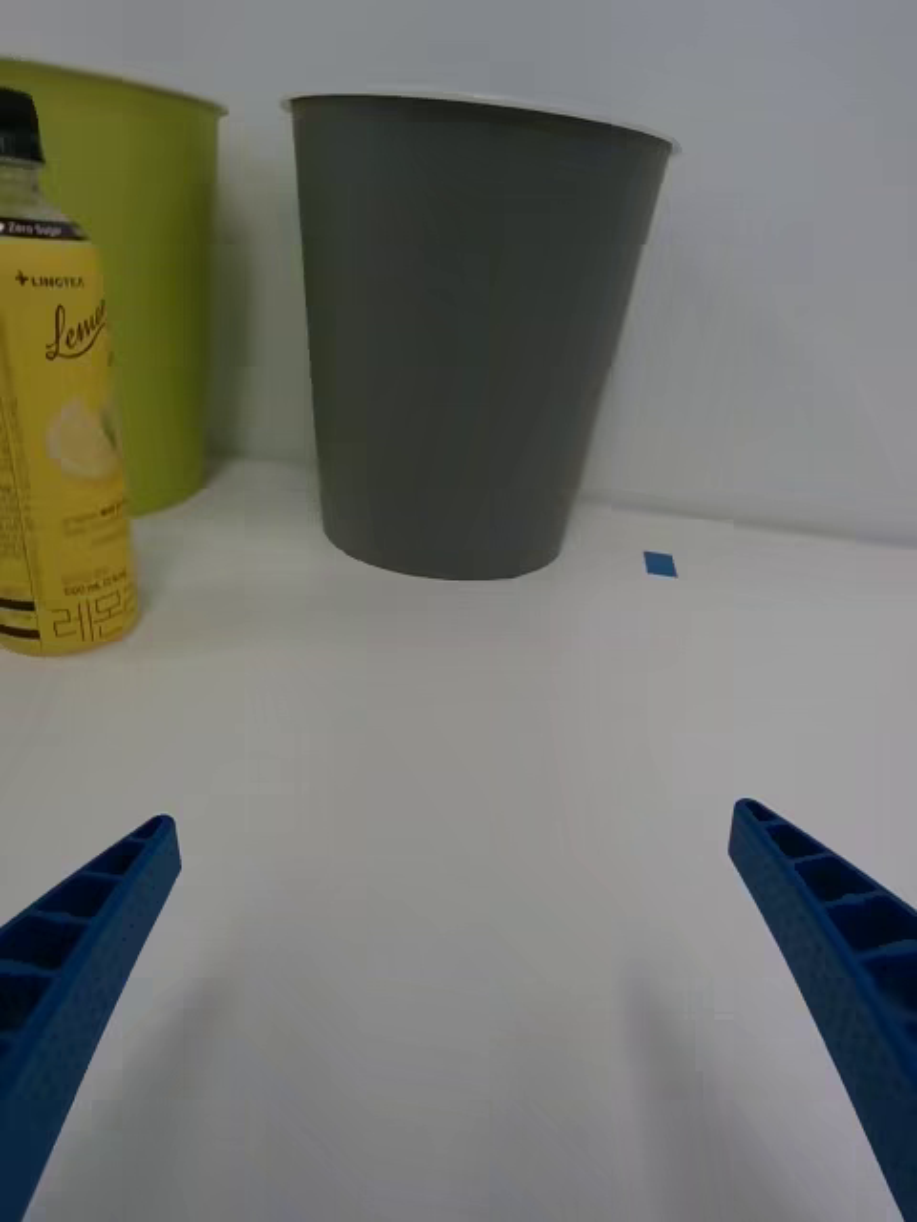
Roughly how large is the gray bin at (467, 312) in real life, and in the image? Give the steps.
Physical size ≈ 22.8 cm
Opposite edges: (415, 574), (485, 103)
Size in the image = √((485 - 415)² + (574 - 103)²) = 476 px
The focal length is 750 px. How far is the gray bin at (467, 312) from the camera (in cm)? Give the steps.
Distance from the camera = focal length × physical size / size in the image = 750 × 22.8 / 476 = 35.9 cm
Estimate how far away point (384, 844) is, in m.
0.246
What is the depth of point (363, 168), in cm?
33.4
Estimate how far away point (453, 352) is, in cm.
36.9
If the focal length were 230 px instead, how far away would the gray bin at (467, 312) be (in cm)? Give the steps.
Distance from the camera = focal length × physical size / size in the image = 230 × 22.8 / 476 = 11.0 cm
